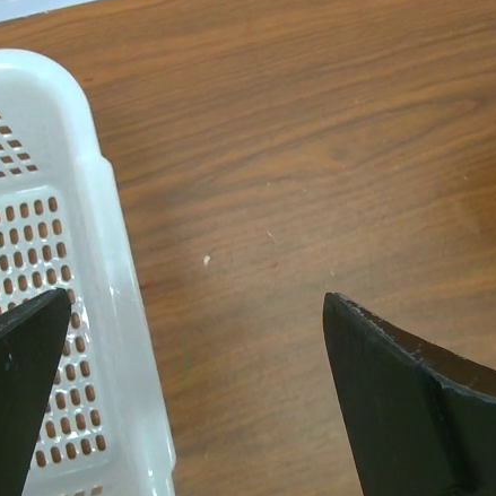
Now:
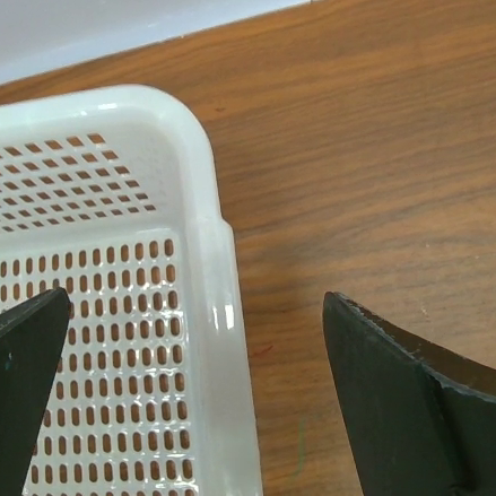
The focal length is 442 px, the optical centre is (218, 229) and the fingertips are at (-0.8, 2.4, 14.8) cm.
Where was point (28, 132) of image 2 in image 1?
out of view
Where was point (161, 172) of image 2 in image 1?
[42, 130]
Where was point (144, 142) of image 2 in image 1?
[26, 102]
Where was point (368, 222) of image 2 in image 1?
[222, 168]
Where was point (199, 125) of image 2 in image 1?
[76, 84]
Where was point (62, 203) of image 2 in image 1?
out of view
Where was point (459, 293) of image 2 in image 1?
[293, 218]
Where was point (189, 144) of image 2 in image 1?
[69, 100]
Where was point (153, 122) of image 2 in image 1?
[34, 81]
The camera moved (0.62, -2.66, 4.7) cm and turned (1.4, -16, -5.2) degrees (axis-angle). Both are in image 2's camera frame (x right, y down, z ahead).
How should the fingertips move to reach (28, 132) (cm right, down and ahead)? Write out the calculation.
Match in image 1: out of view, so can't triangulate
Depth by eye ≈ 19.0 cm
Right of the camera = (x - centre x) * depth / focal length = (28 - 218) * 19.0 / 442 = -8.2 cm
Down from the camera = (y - centre y) * depth / focal length = (132 - 229) * 19.0 / 442 = -4.2 cm
From the fingertips = (right, down, depth) - fingertips = (-8.2, -4.2, 19.0) - (-0.8, 2.4, 14.8) = (-7.4, -6.6, 4.2) cm
Would closing now pinch that exact spot? no
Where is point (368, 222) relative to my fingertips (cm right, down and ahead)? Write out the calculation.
Match in image 1: (222, 168)
Lens distortion: small
Corrected for the turn = (222, 168) rotated by (-1.4, 16, 5.2) degrees = (354, 183)
Shift in y = 183 - 222 = -39 px
Pixels from centre = 183 - 229 = -46 px
Depth = (focal length * move down - pixels from centre * move ahead) / shift = (442 * (-2.66) - (-46) * 4.7) / (-39) = (-1175.72 - (-216.2)) / (-39) = -959.52 / (-39) = 24.6 cm
Right of the camera = (x - centre x) * depth / focal length = (368 - 218) * 24.6 / 442 = 8.3 cm
Down from the camera = (y - centre y) * depth / focal length = (222 - 229) * 24.6 / 442 = -0.4 cm
From the fingertips = (right, down, depth) - fingertips = (8.3, -0.4, 24.6) - (-0.8, 2.4, 14.8) = (9.1, -2.8, 9.8) cm
Would closing now pinch that exact spot? no
